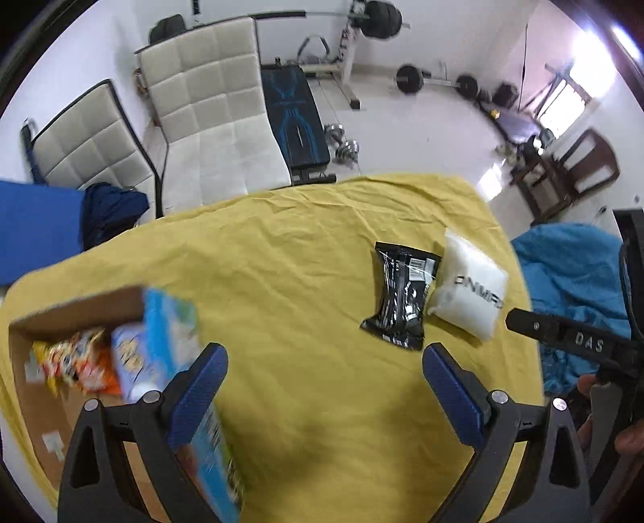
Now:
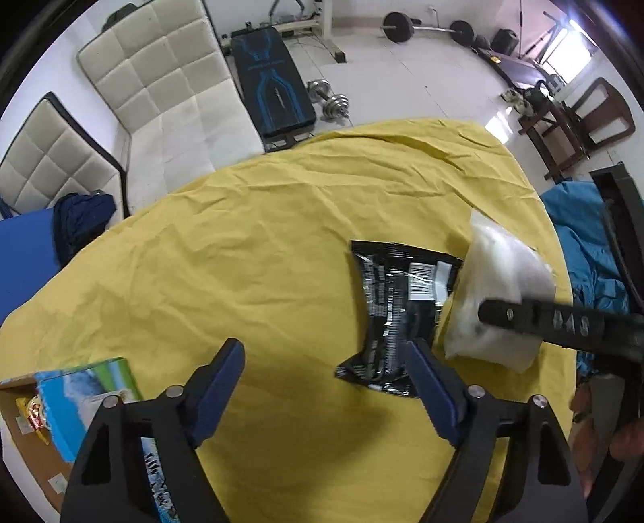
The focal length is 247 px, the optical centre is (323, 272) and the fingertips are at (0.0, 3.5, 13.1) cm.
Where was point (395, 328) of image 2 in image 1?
[399, 295]
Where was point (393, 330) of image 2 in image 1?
[398, 296]
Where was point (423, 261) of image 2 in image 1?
[418, 258]
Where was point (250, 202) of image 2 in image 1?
[313, 212]
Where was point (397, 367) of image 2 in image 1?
[401, 320]
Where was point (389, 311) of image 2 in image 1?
[397, 285]
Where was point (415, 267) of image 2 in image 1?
[413, 261]
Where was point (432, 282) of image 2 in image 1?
[423, 271]
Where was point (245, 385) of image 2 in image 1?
[296, 330]
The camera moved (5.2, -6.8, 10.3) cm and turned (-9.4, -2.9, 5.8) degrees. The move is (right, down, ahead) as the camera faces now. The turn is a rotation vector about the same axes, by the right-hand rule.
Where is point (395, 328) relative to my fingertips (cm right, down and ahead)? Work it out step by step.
In image 1: (399, 295)
Lens distortion: small
Without the rotation = (399, 295) rotated by (9.4, 2.9, -5.8) degrees = (413, 246)
Disparity in y = 246 - 328 = -82 px
Pixels from centre = 246 - 272 = -26 px
Depth = (focal length * move down - pixels from centre * move ahead) / disparity = (247 * (-6.8) - (-26) * 10.3) / (-82) = (-1679.6 - (-267.8)) / (-82) = -1411.8 / (-82) = 17.2 cm
Right of the camera: about 5.3 cm
Down from the camera: about 4.1 cm
From the fingertips = (right, down, depth) - fingertips = (5.3, 4.1, 17.2) - (0.0, 3.5, 13.1) = (5.3, 0.6, 4.1) cm
Between the fingers? no
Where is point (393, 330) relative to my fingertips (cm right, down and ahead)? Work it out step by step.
In image 1: (398, 296)
Lens distortion: small
Without the rotation = (398, 296) rotated by (9.4, 2.9, -5.8) degrees = (412, 247)
Disparity in y = 247 - 330 = -83 px
Pixels from centre = 247 - 272 = -25 px
Depth = (focal length * move down - pixels from centre * move ahead) / disparity = (247 * (-6.8) - (-25) * 10.3) / (-83) = (-1679.6 - (-257.5)) / (-83) = -1422.1 / (-83) = 17.1 cm
Right of the camera: about 5.1 cm
Down from the camera: about 4.2 cm
From the fingertips = (right, down, depth) - fingertips = (5.1, 4.2, 17.1) - (0.0, 3.5, 13.1) = (5.1, 0.7, 4.0) cm
Between the fingers? no
